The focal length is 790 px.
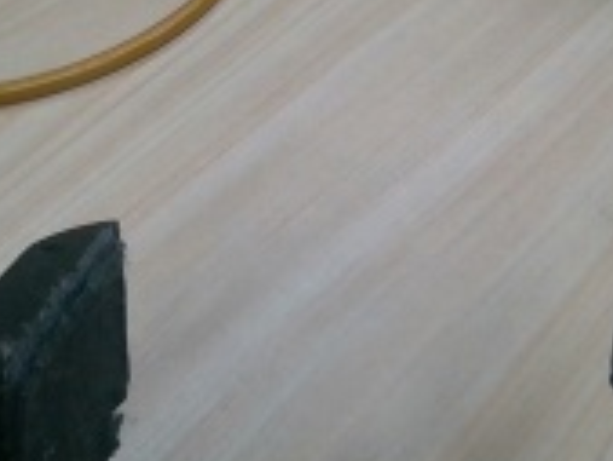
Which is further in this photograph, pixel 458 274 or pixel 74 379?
pixel 458 274

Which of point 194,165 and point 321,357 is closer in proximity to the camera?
point 321,357

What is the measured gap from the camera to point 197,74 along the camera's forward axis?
20.8 cm

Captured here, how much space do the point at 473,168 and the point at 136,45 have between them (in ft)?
0.312

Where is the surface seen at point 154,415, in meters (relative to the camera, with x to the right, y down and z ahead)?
(-0.030, 0.037, 0.156)

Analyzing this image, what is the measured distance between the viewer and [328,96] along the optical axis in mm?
203

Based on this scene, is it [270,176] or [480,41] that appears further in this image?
[480,41]

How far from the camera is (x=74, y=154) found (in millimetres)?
194

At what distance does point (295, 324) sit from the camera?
0.166m

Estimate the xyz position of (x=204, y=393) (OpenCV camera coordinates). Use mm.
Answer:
(-20, 33, 158)

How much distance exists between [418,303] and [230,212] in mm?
48

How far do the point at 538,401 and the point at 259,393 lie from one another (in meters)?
0.055

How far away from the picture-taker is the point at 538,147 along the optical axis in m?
0.193

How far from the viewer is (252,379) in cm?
16.0

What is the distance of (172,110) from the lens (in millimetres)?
201

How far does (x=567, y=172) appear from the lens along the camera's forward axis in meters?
0.188

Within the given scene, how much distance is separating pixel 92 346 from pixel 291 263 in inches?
3.56

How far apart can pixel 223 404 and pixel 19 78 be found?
0.109 meters

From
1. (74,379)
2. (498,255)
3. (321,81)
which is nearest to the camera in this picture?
(74,379)

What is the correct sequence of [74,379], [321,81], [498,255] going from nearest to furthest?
[74,379]
[498,255]
[321,81]

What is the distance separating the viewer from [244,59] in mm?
211

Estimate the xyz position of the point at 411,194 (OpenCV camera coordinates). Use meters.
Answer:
(0.025, -0.008, 0.185)

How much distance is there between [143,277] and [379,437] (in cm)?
6.2
